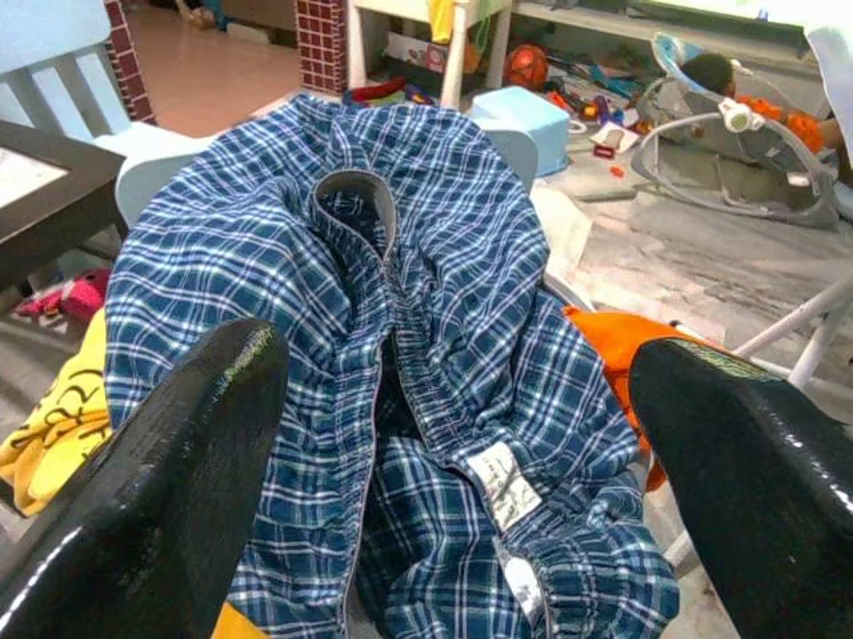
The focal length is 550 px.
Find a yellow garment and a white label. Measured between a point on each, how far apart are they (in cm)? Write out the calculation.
Yellow garment: pixel (67, 426), depth ≈ 29.3 cm
White label: pixel (513, 498), depth ≈ 25.5 cm
Difference in the image plane ≈ 23.6 cm
Depth difference = 29.3 - 25.5 = 3.8 cm
Total distance = √(difference in the image plane² + depth difference²) = √(23.6² + 3.8²) = 23.9 cm
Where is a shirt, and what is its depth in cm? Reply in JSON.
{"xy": [455, 451], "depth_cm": 26.6}
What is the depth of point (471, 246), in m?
0.387
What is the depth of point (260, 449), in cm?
8.8
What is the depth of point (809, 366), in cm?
80.5
